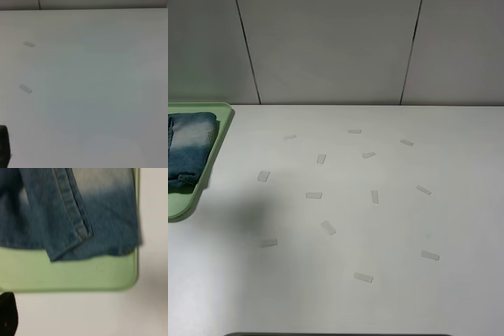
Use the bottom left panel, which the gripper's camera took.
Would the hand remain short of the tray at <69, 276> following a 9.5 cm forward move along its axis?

yes

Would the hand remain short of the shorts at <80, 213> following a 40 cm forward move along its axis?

no

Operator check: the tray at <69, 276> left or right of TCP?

Confirmed: left.

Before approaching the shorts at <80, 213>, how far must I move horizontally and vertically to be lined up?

Just 2.6 cm to the left and 0.4 cm up.

